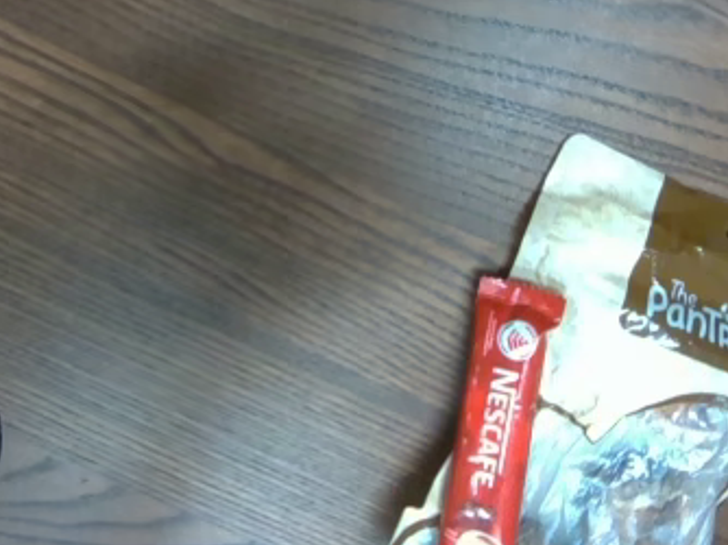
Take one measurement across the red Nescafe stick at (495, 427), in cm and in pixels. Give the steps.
Actual size ≈ 2.7 cm
Endpoints: (460, 422), (529, 433)
Size in the image = √((529 − 460)² + (433 − 422)²) = 70 px
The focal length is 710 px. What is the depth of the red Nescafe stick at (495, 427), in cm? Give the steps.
Depth = focal length × actual size / size in the image = 710 × 2.7 / 70 = 27.4 cm
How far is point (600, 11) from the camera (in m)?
0.275
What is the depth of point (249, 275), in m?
0.288
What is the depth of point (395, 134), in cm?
28.0
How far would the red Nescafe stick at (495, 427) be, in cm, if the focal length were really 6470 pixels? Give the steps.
Depth = focal length × actual size / size in the image = 6470 × 2.7 / 70 = 249.6 cm
